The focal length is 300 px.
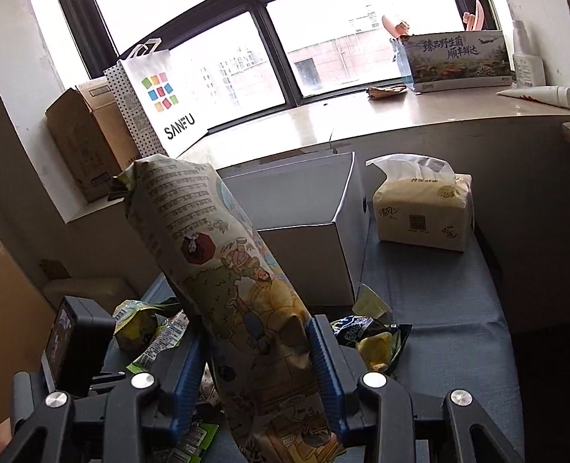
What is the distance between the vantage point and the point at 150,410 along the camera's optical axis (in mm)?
63

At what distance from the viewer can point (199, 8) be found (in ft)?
2.79

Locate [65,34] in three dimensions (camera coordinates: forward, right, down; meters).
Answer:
(0.842, -0.939, -0.912)

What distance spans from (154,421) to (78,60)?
1.48 metres

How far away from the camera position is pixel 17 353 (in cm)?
60.1

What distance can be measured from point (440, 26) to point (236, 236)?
1.10 metres

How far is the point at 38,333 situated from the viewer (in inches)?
27.77

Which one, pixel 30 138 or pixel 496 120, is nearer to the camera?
pixel 496 120

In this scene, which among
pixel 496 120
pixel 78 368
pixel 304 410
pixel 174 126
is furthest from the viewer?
pixel 174 126

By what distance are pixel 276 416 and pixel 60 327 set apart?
173mm

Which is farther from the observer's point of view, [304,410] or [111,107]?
[111,107]

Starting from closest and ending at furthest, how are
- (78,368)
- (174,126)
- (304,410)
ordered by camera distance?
(304,410), (78,368), (174,126)

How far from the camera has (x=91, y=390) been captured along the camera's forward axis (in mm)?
148

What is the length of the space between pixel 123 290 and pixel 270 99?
87.1 centimetres

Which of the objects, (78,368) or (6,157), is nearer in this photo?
(78,368)

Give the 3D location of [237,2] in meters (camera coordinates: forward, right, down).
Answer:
(0.821, -0.141, -0.812)

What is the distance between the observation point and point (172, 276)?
10.3cm

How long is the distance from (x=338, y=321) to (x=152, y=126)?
864 millimetres

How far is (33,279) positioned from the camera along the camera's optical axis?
107.0cm

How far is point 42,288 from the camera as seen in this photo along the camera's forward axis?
3.566ft

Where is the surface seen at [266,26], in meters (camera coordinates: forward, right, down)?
(0.866, -0.044, -0.714)

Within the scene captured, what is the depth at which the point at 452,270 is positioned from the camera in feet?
1.11

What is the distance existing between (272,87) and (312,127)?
49.8 centimetres
